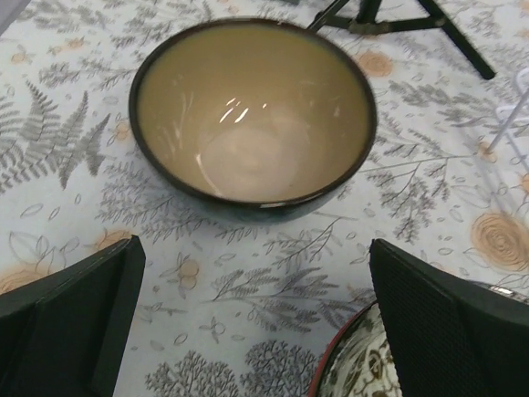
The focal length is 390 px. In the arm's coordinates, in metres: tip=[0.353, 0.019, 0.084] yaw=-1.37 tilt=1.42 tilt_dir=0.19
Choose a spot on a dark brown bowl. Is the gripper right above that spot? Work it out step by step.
Dark brown bowl: at (253, 102)
Spot straight below the gripper: (244, 299)
Offset right in the picture ≈ 0.001 m
Offset up in the picture ≈ 0.112 m
Picture right, in the arm's axes = (cos(yaw), sin(yaw)) = (cos(-1.37), sin(-1.37)) = (0.199, -0.980)
Picture up, in the arm's axes = (-sin(yaw), cos(yaw)) = (0.980, 0.199)
Move = offset right × picture right + offset up × picture up = 0.001 × (0.199, -0.980) + 0.112 × (0.980, 0.199) = (0.110, 0.021) m
New position = tip + move = (0.353, 0.019) + (0.110, 0.021) = (0.463, 0.040) m
Length of the move = √(0.110² + 0.021²) = 0.112 m
Lined up (within 0.02 m)? 0.112 ≥ 0.02, so no
